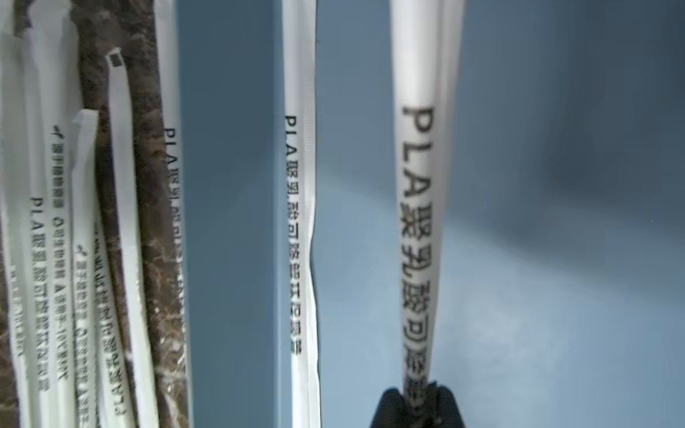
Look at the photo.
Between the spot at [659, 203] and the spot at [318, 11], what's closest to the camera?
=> spot at [659, 203]
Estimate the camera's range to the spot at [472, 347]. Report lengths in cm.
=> 14.8
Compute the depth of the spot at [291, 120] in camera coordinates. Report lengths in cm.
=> 15.0
